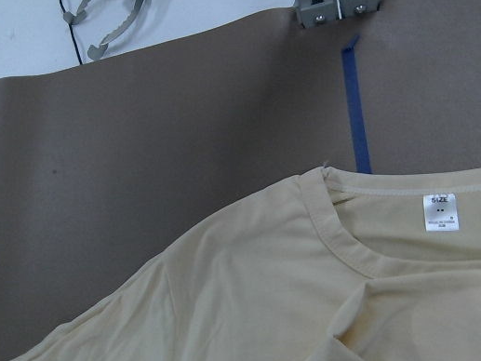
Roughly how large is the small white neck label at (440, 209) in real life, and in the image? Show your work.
Physical size ~ 2.6 cm
Opposite edges: (439, 193), (442, 230)
Apparent size = sqrt((442 - 439)**2 + (230 - 193)**2) = 37 px
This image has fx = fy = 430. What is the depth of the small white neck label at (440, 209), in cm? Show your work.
Distance = focal length * physical size / apparent size = 430 * 2.6 / 37 = 30.2 cm
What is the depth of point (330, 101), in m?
0.34
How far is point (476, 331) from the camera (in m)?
0.26
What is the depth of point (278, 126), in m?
0.35
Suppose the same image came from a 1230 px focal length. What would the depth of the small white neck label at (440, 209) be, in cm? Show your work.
Distance = focal length * physical size / apparent size = 1230 * 2.6 / 37 = 86.4 cm
